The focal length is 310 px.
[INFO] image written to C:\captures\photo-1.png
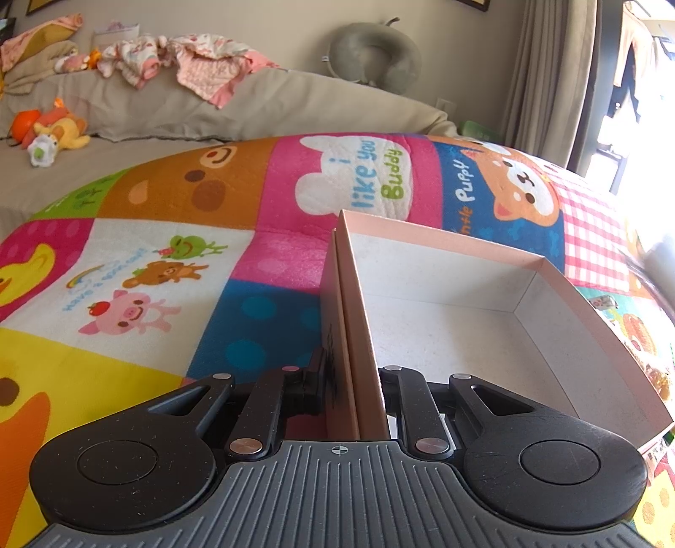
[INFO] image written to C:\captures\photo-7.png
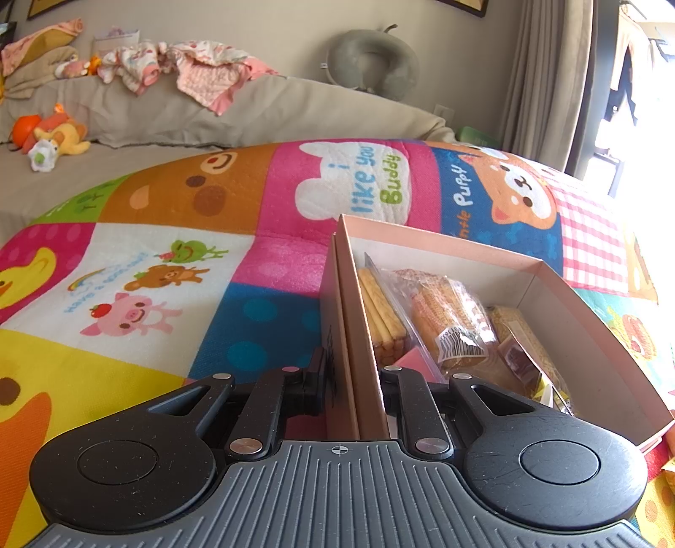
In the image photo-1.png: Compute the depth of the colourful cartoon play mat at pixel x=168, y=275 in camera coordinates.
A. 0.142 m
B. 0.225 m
B
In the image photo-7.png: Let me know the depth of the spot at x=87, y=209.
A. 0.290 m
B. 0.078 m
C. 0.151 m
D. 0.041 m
A
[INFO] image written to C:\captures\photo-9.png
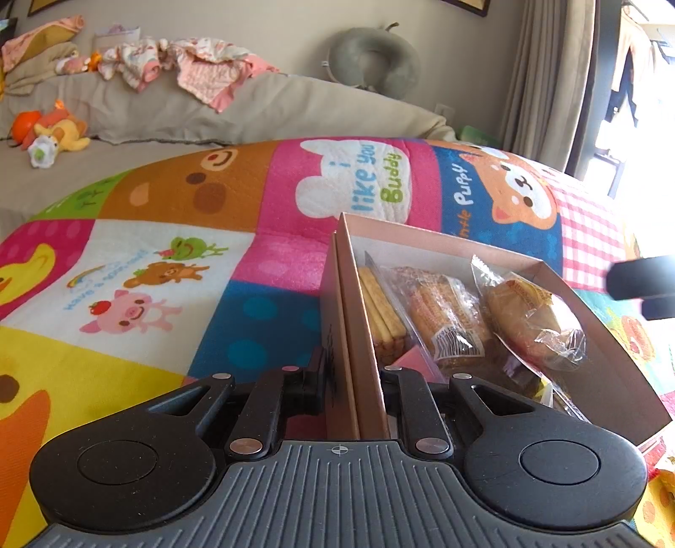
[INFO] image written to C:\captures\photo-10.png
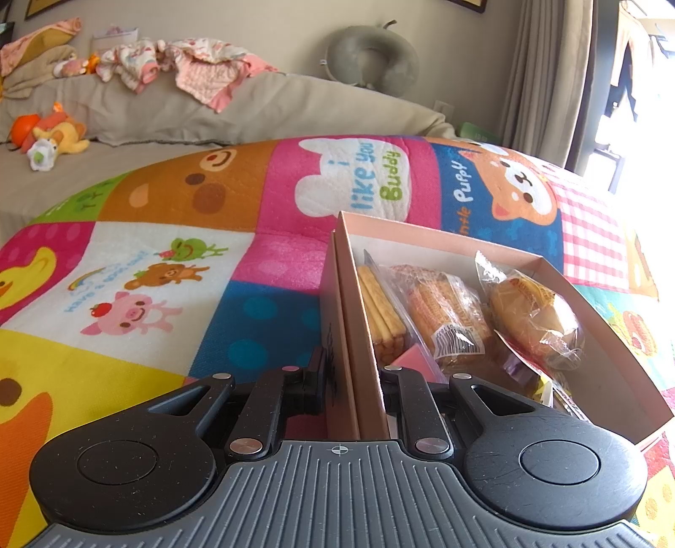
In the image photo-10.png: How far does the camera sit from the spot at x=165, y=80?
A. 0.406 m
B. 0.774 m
B
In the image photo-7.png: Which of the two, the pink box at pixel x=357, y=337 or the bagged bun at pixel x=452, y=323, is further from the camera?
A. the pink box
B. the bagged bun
B
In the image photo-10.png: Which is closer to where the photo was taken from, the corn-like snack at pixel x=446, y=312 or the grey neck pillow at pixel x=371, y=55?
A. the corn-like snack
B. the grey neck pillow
A
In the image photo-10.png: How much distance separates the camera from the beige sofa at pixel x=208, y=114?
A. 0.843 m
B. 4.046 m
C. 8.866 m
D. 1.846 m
A
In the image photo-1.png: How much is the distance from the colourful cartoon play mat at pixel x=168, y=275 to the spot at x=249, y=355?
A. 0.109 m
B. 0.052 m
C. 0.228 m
A
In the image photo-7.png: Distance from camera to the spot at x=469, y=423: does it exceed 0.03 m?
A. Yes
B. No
A
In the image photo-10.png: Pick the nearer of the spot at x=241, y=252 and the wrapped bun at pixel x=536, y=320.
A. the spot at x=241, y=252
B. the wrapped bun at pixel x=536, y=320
B
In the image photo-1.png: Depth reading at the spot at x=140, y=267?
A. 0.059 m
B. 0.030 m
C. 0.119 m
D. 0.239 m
D
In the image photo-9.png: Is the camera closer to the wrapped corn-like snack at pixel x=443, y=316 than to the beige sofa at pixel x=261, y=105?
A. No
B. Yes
B
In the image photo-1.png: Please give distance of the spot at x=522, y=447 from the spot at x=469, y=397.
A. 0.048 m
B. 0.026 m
B
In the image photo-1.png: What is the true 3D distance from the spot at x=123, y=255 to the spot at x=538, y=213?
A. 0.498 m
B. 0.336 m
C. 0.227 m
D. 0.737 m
A
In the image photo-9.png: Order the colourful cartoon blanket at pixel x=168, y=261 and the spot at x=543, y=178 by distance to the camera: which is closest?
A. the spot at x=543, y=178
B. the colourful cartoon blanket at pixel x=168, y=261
B
